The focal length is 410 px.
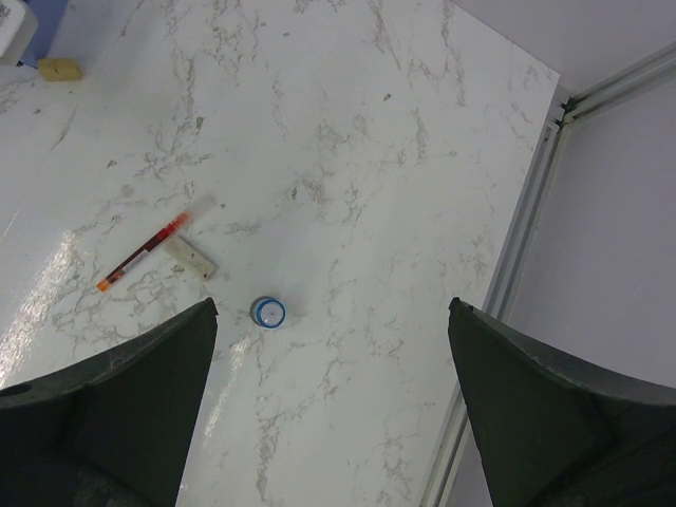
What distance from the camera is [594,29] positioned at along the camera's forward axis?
515 mm

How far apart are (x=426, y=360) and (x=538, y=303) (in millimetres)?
179

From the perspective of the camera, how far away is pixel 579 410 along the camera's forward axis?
69 millimetres

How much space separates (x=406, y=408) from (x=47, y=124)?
1.624 feet

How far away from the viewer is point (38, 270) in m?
0.398

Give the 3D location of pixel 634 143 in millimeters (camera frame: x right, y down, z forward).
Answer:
(372, -139, 509)

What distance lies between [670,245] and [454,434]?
314 millimetres

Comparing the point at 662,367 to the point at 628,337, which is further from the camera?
the point at 628,337

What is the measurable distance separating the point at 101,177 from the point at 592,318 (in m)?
0.552

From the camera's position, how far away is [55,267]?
0.403 metres

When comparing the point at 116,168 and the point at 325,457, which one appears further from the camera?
the point at 325,457

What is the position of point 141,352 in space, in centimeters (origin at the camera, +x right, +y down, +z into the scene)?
(-4.6, 2.3, 9.7)

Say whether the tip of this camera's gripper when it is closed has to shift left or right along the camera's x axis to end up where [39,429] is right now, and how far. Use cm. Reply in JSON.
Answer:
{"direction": "left", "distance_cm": 4.3}

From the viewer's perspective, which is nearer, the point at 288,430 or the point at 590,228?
the point at 288,430

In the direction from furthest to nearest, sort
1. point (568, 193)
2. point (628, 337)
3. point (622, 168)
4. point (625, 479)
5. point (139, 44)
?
point (568, 193) > point (622, 168) > point (139, 44) > point (628, 337) > point (625, 479)

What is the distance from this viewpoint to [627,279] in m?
0.441

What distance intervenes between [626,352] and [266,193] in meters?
0.409

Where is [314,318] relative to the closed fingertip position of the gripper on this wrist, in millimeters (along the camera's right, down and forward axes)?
(-23, 52, 320)

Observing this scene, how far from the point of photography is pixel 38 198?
40.4cm

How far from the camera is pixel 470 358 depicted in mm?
125

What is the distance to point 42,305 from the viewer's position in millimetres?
397

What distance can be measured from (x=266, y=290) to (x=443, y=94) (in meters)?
0.343

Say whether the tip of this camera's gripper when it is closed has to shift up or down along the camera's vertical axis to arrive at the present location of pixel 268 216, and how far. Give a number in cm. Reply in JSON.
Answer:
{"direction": "up", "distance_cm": 6.4}

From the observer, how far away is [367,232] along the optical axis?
1.624 ft

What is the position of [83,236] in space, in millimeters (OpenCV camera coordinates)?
(-254, -18, 412)

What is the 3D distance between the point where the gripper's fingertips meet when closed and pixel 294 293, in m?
0.320

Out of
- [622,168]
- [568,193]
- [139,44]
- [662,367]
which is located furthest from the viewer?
[568,193]
